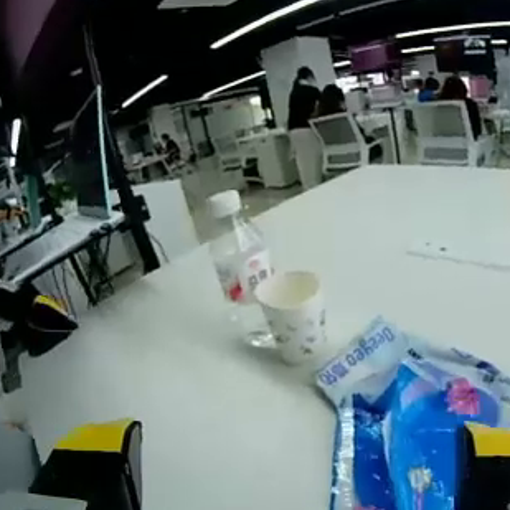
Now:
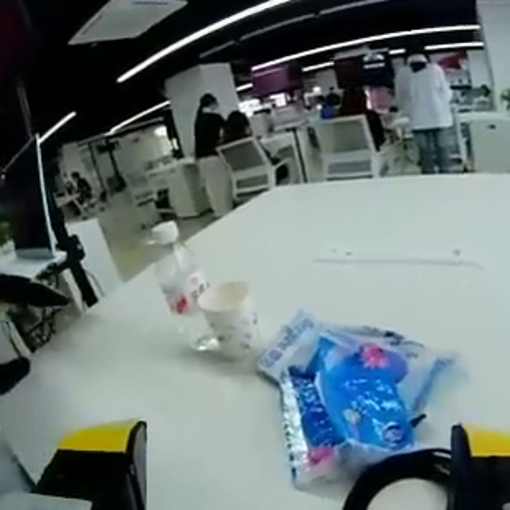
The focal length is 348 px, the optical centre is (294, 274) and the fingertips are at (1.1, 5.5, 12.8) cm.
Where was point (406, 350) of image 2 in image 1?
[501, 392]
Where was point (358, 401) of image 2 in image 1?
[431, 459]
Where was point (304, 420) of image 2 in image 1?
[358, 468]
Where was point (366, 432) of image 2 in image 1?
[432, 509]
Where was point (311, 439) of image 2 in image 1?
[360, 497]
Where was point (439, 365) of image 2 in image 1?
out of view
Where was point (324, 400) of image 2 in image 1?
[389, 450]
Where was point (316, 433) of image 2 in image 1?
[369, 491]
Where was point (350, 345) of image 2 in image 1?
[436, 379]
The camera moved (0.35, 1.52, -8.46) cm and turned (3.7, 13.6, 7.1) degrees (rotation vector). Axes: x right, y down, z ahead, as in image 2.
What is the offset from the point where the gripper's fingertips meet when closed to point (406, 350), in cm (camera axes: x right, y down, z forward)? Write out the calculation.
Match in image 1: (501, 392)
Lens distortion: too large to triangulate
Depth ~ 36.3 cm
Right of the camera ~ 12.3 cm
Down from the camera ~ 8.4 cm
Offset = (right, down, depth) - fingertips = (12.3, 8.4, 36.3) - (1.1, 5.5, 12.8) = (11.2, 2.9, 23.5) cm
Between the fingers? no
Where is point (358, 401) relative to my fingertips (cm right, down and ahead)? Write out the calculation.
Match in image 1: (431, 459)
Lens distortion: too large to triangulate
Depth ~ 29.3 cm
Right of the camera ~ 5.7 cm
Down from the camera ~ 11.4 cm
Offset = (right, down, depth) - fingertips = (5.7, 11.4, 29.3) - (1.1, 5.5, 12.8) = (4.6, 5.9, 16.5) cm
Between the fingers? no
